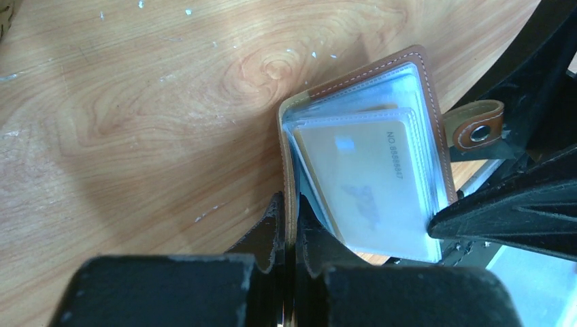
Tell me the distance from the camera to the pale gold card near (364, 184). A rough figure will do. 0.15 metres
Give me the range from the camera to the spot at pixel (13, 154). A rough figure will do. 0.10 metres
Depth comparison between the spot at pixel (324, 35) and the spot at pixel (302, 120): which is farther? The spot at pixel (324, 35)
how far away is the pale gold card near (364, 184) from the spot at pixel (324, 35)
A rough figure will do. 0.09 metres
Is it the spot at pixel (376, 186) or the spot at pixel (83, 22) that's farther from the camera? The spot at pixel (376, 186)
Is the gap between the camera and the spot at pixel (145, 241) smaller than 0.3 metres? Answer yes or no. Yes
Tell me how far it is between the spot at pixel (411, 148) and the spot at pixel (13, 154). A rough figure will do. 0.15 metres
